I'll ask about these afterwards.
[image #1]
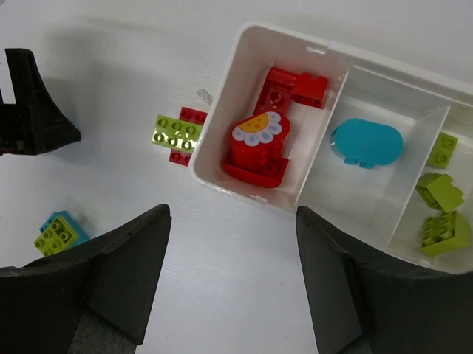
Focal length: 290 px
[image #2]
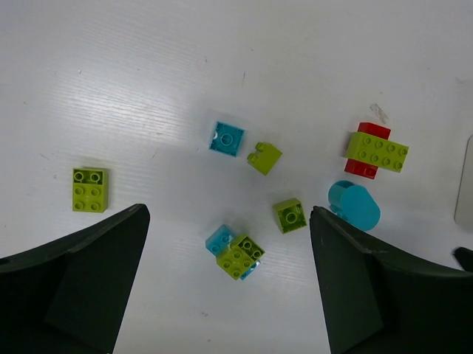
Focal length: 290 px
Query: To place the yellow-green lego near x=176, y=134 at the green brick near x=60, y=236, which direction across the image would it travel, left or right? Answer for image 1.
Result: left
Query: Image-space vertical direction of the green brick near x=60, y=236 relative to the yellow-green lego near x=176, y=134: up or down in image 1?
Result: down
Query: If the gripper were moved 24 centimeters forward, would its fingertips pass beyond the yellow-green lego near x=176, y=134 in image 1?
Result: yes
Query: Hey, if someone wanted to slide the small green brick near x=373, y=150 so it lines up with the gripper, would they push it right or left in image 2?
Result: left
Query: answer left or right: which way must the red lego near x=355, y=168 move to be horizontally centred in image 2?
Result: left
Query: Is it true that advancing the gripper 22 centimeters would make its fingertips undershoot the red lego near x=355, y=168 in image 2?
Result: no
